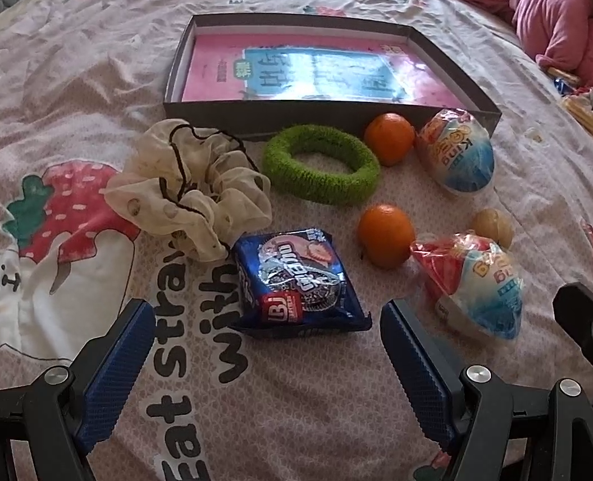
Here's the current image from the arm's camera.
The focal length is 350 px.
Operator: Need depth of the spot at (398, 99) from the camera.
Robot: roughly 0.313 m
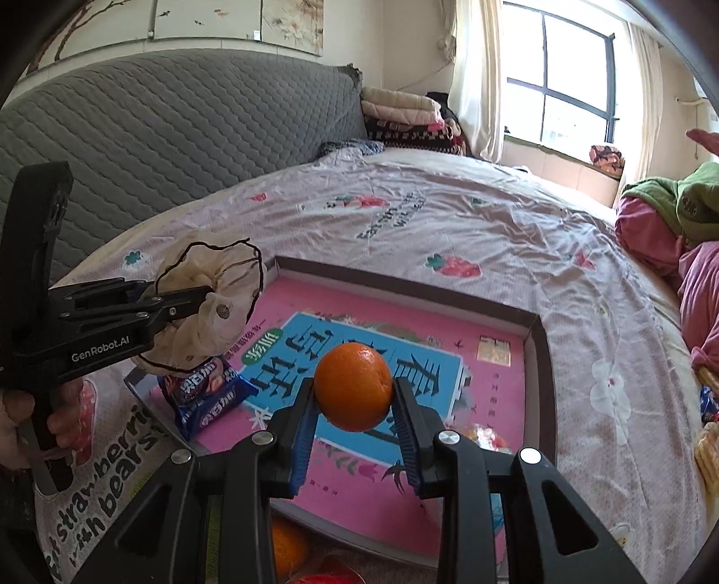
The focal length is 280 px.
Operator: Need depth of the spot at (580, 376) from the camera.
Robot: roughly 0.196 m
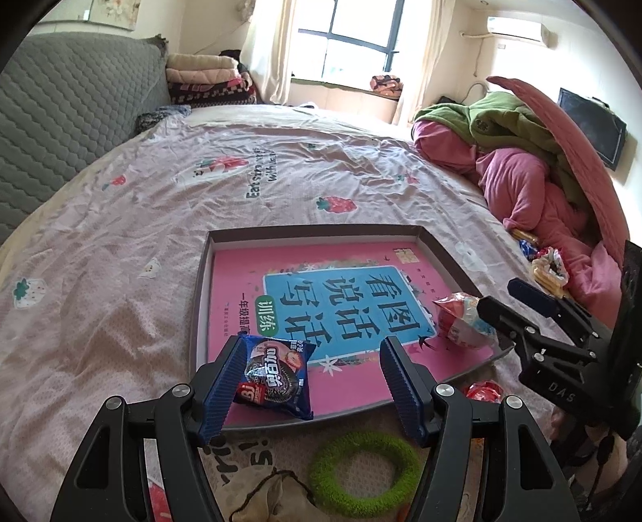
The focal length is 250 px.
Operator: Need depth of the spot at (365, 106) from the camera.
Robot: roughly 2.498 m
